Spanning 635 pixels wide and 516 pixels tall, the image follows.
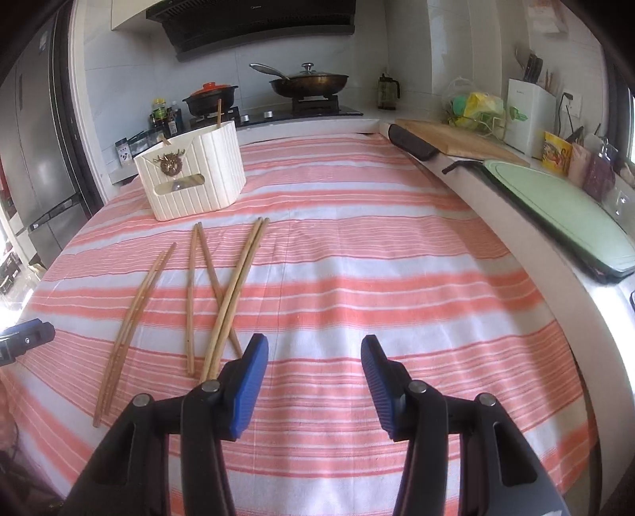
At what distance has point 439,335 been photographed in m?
0.169

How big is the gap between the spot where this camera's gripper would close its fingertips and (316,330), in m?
0.056

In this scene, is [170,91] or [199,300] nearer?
[199,300]

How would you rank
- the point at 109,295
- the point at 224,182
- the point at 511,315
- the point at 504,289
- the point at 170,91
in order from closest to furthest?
1. the point at 511,315
2. the point at 504,289
3. the point at 109,295
4. the point at 224,182
5. the point at 170,91

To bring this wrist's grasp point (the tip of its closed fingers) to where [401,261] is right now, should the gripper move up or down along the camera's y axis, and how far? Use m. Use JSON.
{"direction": "up", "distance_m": 0.050}

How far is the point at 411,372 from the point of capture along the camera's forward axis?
151 mm

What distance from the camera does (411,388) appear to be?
74 millimetres

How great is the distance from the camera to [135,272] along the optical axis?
260mm

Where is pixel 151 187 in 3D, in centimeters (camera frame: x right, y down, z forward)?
(-25.9, -13.9, 31.2)

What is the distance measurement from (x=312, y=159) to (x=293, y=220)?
0.825ft

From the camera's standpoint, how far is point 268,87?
965 mm

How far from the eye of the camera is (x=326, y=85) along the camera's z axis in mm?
703

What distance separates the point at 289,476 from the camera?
0.105 m

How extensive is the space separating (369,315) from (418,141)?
410mm

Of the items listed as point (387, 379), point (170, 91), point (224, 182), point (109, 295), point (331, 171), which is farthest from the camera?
point (170, 91)

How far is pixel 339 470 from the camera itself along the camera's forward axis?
0.107m

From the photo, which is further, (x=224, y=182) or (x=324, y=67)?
(x=324, y=67)

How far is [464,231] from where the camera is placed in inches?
10.40

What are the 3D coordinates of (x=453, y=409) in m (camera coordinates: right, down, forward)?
(0.049, 0.047, 0.065)

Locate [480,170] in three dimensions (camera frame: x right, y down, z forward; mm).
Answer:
(234, -145, 258)

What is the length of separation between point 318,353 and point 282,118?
0.812 m

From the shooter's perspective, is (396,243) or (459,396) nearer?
(459,396)

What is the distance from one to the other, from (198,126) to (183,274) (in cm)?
88.7

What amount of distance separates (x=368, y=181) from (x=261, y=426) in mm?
373

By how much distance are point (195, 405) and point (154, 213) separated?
395mm

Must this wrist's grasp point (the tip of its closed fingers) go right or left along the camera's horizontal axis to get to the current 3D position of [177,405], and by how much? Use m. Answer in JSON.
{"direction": "left", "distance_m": 0.049}

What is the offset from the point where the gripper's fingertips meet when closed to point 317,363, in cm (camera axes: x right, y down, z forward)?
(0.2, 2.6, 3.4)
